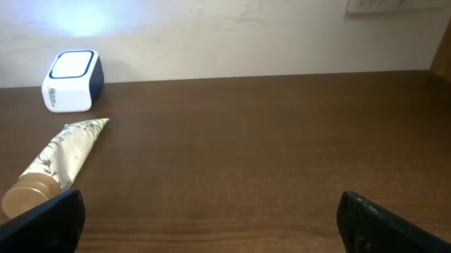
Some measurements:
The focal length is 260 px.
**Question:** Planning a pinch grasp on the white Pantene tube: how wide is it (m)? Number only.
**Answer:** 0.05

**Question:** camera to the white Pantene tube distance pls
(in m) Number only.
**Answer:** 0.30

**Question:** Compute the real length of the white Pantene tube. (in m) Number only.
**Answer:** 0.18

